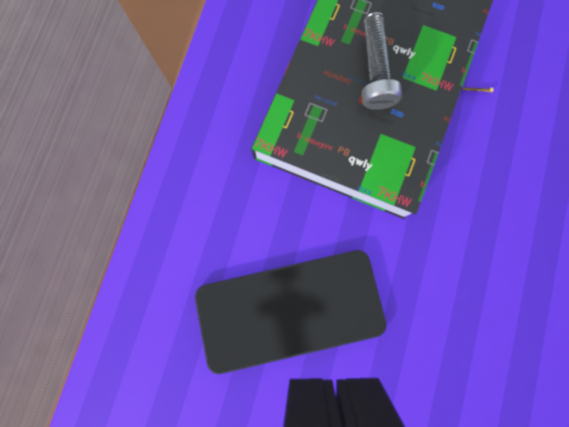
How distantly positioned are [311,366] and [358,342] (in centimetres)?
4.4

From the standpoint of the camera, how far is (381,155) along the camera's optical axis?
0.29 m

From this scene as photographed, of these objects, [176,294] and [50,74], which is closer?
[176,294]

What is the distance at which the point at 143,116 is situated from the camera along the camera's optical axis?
3.281ft

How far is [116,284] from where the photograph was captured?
0.997 feet

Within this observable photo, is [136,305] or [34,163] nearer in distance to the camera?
[136,305]

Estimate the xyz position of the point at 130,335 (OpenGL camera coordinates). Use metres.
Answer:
(-0.128, -0.101, -0.297)

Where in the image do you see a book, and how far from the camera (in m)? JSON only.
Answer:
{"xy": [356, 136], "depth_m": 0.295}

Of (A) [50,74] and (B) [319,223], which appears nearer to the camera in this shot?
(B) [319,223]

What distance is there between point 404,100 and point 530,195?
0.14 m

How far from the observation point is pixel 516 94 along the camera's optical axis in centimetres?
33.1

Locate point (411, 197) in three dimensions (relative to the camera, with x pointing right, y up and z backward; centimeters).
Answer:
(10.1, 1.2, -28.7)

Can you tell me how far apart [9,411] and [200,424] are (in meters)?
0.79

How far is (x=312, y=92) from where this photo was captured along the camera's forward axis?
0.30 meters

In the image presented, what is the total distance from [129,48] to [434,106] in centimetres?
79.3

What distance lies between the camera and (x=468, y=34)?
1.015ft

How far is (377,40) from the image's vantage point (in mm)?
285

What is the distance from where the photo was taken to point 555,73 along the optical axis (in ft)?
1.10

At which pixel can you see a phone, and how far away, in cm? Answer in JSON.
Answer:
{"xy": [289, 311], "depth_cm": 29.2}

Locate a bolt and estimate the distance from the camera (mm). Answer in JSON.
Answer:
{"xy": [380, 84], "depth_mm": 270}
